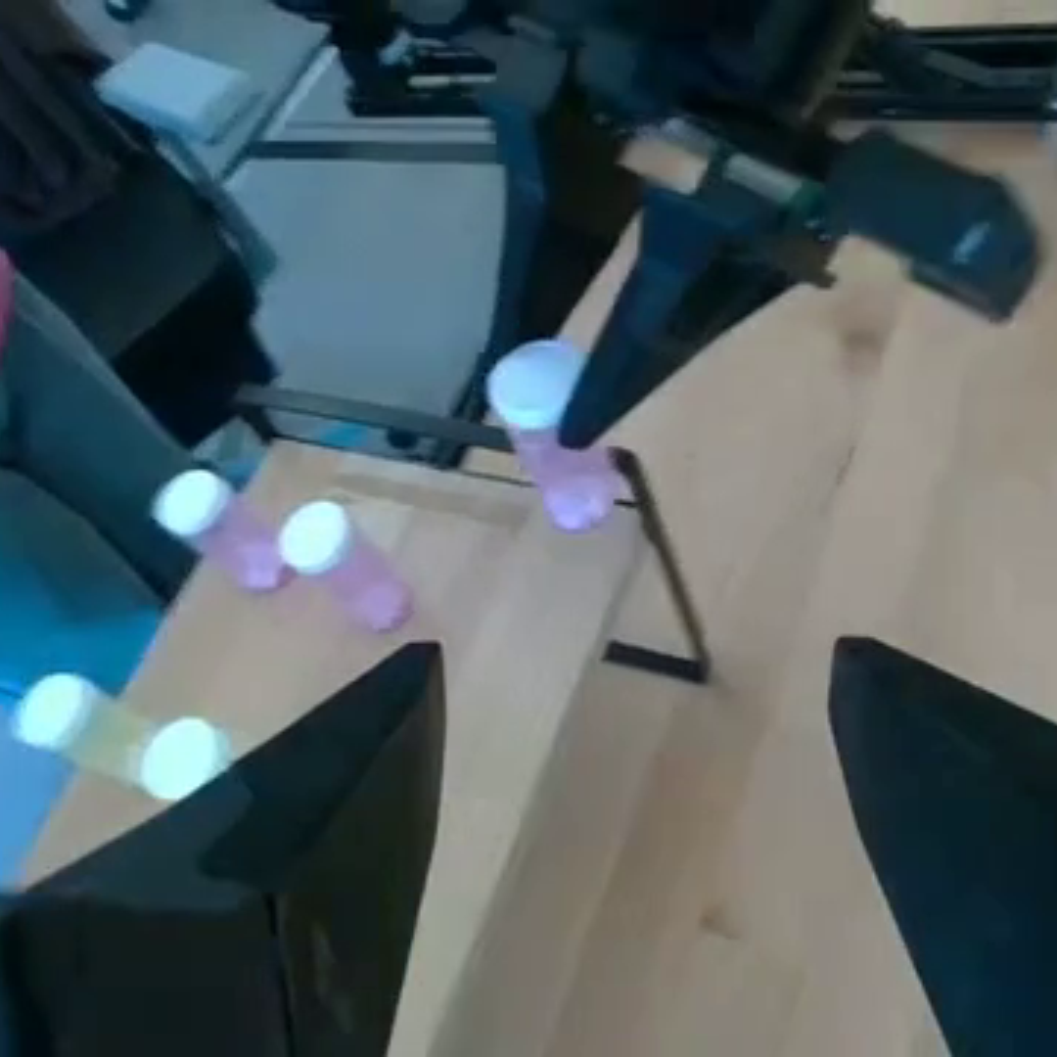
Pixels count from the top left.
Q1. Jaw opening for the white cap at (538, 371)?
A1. Probably around 2.4 centimetres.

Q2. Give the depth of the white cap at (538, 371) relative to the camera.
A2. The depth is 25.9 centimetres.

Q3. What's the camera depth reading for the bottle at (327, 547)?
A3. It's about 33.7 centimetres away.

